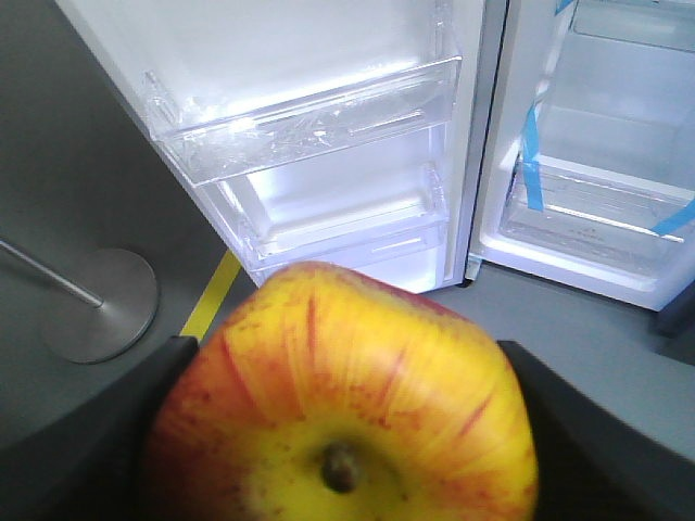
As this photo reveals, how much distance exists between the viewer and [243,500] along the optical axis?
8.8 centimetres

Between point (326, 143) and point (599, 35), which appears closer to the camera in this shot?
point (326, 143)

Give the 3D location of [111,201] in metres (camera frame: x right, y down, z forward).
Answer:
(-0.595, -0.105, 1.369)

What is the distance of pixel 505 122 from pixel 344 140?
31.5cm

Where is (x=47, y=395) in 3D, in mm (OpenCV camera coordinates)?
(-633, 324, 1147)

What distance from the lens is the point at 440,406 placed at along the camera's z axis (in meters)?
0.085

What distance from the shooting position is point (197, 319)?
3.867 ft

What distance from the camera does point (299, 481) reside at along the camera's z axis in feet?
0.290

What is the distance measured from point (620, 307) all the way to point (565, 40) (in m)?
0.522

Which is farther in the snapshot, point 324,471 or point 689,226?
point 689,226

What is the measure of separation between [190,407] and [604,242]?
3.220ft

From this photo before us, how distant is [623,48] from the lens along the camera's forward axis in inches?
38.57

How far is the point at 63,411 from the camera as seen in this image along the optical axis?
3.691 ft

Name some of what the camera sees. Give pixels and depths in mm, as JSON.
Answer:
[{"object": "apple", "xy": [342, 380], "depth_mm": 85}]

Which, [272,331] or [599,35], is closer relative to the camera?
[272,331]

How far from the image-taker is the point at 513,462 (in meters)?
0.090

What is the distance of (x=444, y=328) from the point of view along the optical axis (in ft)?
0.307

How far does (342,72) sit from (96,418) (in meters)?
0.484
